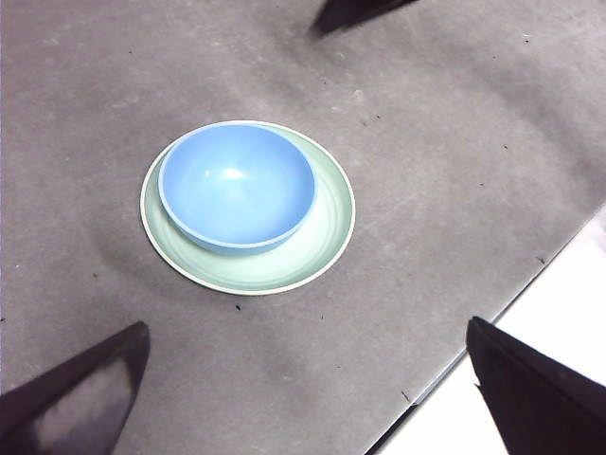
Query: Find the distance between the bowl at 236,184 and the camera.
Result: 17.1 inches.
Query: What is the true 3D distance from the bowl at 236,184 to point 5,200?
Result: 8.2 inches.
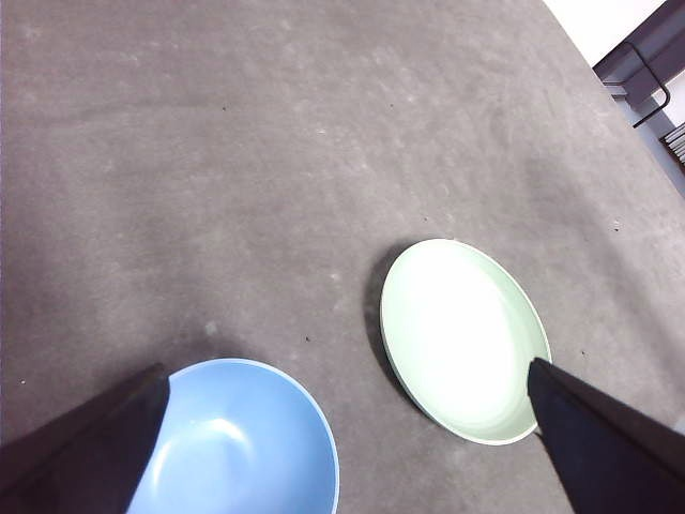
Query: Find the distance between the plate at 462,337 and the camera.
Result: 19.1 inches.
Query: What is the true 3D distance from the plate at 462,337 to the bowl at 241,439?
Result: 9.5 inches.
